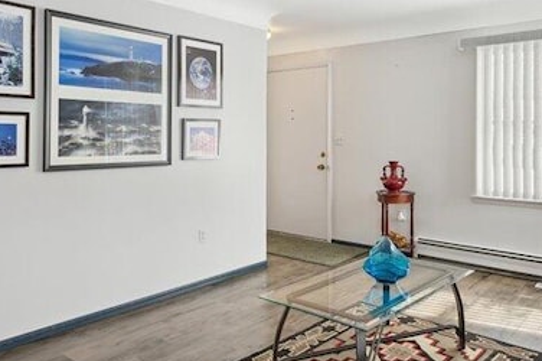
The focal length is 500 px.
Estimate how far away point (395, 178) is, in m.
4.832
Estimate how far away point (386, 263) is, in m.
2.523
